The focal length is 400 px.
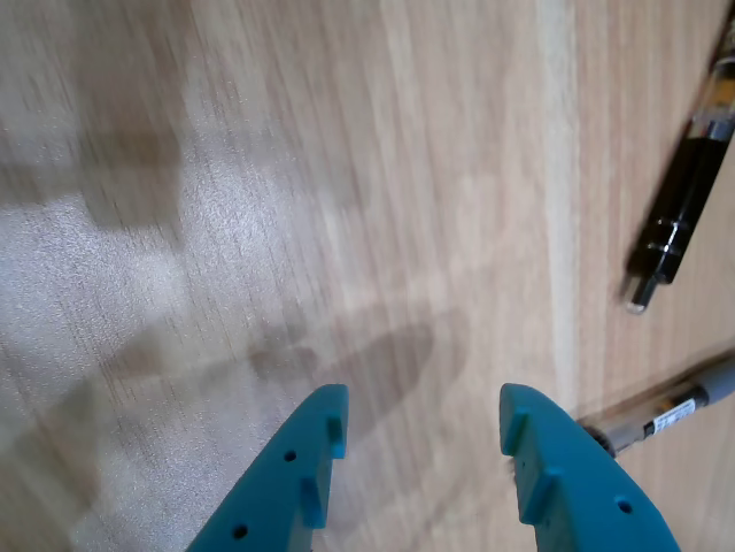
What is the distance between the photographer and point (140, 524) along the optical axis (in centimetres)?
17.6

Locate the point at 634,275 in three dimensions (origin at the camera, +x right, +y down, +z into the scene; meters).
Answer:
(0.171, -0.015, 0.228)

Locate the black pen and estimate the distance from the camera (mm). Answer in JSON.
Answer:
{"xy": [680, 207], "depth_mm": 207}

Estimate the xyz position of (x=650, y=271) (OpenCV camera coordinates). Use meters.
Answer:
(0.172, -0.016, 0.218)

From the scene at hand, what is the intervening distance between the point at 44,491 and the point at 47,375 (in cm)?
5.1

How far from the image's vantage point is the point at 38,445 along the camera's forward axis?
150 millimetres

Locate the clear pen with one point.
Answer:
(678,403)

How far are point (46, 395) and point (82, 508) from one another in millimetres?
54

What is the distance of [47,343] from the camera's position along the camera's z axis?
140 millimetres

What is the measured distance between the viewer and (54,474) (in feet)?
0.511

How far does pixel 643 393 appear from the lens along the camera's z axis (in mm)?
268

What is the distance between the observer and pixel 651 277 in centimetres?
21.7

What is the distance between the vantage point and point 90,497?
0.164 m

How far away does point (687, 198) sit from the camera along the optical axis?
0.673ft
